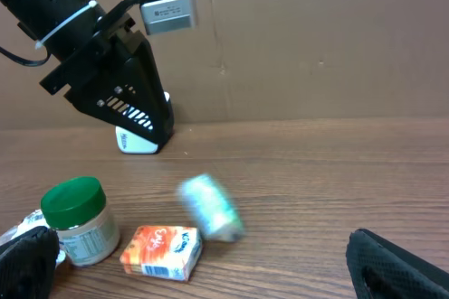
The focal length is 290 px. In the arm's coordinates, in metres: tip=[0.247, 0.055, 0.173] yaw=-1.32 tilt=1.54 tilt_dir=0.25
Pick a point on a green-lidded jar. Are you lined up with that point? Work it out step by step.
Green-lidded jar: pixel (77, 212)
Spot straight below the gripper: below the image
Gap right in the image ≈ -0.156 m
Gap up in the image ≈ 0.169 m
Image right, in the arm's axes = (cos(yaw), sin(yaw)) = (cos(-1.32), sin(-1.32)) = (0.248, -0.969)
Image up, in the arm's axes = (-sin(yaw), cos(yaw)) = (0.969, 0.248)
Move = gap right · image right + gap up · image up = -0.156 · (0.248, -0.969) + 0.169 · (0.969, 0.248) = (0.125, 0.193) m
Target = tip + move = (0.247, 0.055) + (0.125, 0.193) = (0.372, 0.248) m
Distance to move = √(0.125² + 0.193²) = 0.230 m
Lined up (within 0.02 m)? 0.230 ≥ 0.02, so no
